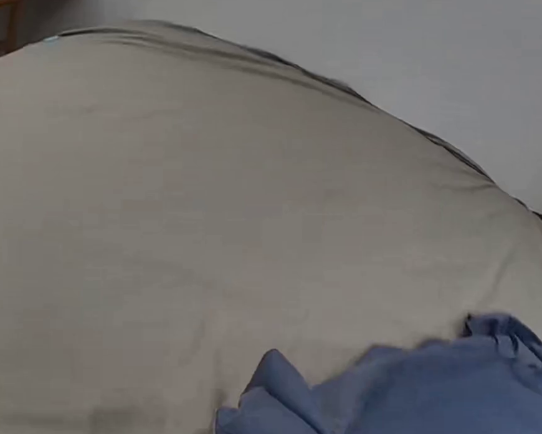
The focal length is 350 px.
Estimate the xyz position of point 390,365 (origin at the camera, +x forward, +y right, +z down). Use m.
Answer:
(0.277, 0.104, 0.128)

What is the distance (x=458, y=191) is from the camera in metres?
0.83

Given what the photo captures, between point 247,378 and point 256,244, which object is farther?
point 256,244

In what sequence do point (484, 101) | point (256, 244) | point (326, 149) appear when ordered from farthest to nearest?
point (484, 101) > point (326, 149) > point (256, 244)

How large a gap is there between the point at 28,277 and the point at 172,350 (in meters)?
0.15

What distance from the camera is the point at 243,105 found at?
2.347 feet

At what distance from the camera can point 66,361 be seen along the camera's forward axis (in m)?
0.23

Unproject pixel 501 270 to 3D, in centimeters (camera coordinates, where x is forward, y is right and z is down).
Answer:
(59.1, 45.0, 8.4)

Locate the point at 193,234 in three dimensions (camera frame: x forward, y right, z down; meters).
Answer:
(0.379, -0.083, 0.017)

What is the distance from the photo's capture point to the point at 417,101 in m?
1.09

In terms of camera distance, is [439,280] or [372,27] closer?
[439,280]

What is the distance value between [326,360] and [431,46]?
1.06m

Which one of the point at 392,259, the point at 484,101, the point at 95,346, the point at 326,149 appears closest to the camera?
the point at 95,346

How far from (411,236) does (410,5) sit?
825mm

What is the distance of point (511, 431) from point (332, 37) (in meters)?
1.14

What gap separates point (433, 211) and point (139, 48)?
80.1 centimetres

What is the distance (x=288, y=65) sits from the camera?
1110mm

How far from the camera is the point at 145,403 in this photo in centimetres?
22.3

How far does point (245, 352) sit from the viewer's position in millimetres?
286

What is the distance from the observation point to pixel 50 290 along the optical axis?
0.27 metres

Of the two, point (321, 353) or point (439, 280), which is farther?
point (439, 280)

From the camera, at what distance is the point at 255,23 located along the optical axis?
1.10 m

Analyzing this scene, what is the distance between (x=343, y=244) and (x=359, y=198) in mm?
141
